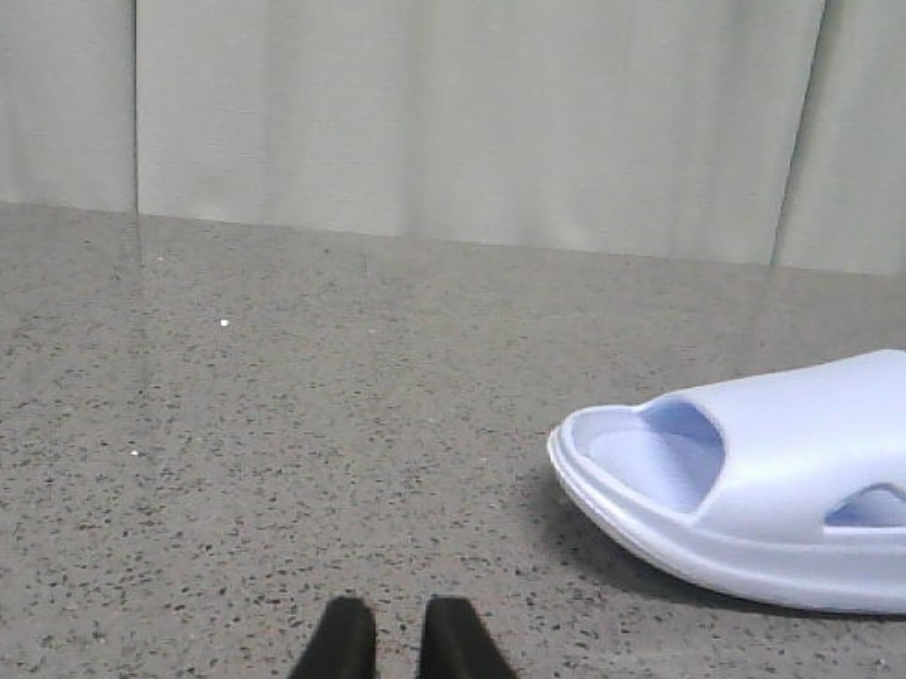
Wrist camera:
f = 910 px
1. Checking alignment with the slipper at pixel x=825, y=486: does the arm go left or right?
right
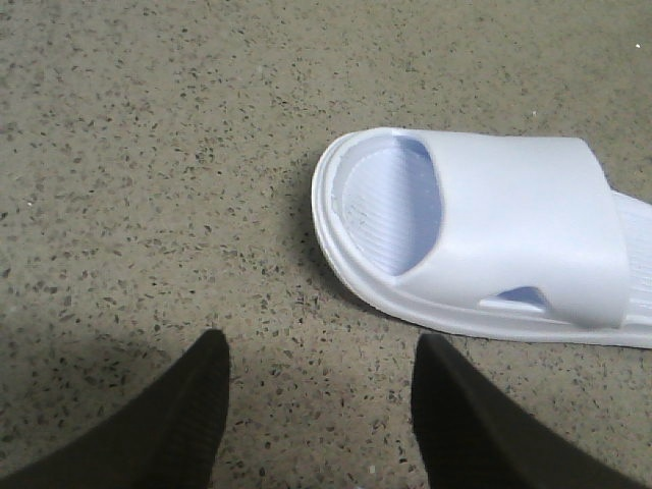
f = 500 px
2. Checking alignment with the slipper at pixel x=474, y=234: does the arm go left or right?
right
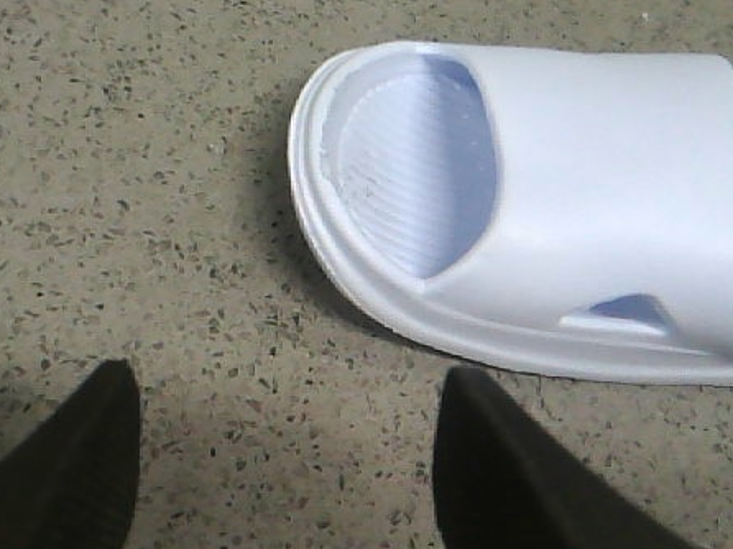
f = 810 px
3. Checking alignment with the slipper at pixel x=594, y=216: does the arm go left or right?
right
